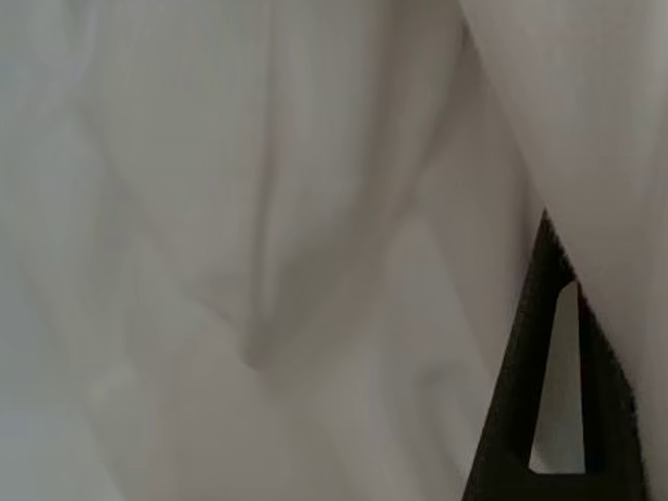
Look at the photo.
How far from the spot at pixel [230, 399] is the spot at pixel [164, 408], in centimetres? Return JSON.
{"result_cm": 1.2}

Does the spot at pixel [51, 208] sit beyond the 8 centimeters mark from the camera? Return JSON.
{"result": true}

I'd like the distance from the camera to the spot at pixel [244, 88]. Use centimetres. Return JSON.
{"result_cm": 17.6}

